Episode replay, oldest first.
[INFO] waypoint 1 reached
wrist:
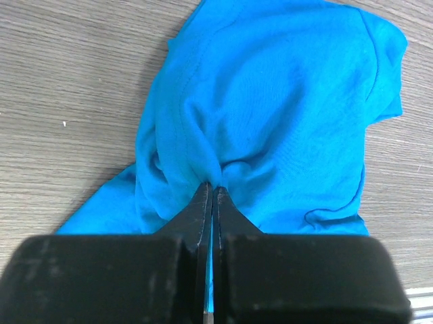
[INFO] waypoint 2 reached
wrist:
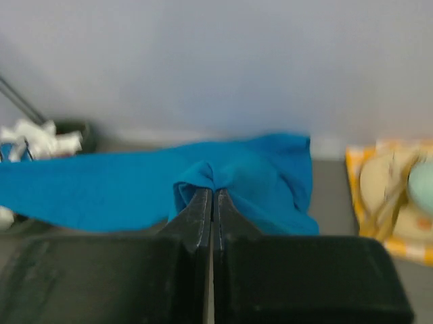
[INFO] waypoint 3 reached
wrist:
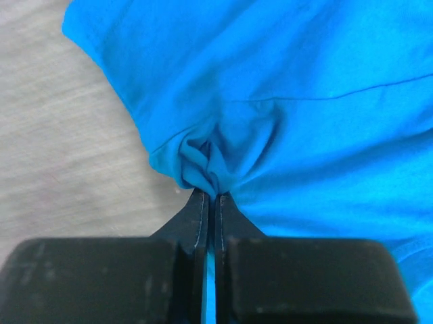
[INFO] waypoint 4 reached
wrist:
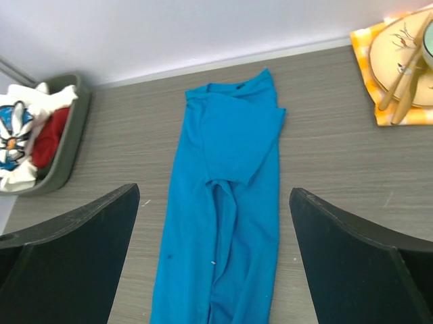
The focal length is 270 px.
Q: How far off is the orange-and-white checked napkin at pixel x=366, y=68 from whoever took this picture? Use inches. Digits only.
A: 18.4
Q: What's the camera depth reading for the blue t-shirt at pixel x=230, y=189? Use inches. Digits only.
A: 18.4
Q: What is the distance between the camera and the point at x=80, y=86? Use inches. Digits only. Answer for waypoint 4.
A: 27.5
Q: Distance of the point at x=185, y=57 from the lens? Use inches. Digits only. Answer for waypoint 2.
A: 19.9
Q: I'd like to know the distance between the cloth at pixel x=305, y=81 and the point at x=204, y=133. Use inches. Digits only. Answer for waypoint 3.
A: 2.2
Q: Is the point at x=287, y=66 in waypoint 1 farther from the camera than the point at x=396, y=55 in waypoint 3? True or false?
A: True.
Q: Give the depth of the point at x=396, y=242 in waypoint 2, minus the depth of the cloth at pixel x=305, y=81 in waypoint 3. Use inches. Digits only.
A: 11.7
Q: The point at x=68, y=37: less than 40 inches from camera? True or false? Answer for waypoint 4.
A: True.
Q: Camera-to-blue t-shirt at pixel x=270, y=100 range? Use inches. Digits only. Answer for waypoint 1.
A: 6.4
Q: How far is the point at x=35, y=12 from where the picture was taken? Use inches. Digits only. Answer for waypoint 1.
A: 5.6
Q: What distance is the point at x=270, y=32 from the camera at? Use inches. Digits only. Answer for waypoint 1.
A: 6.2
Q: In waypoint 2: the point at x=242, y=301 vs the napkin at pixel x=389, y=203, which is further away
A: napkin at pixel x=389, y=203
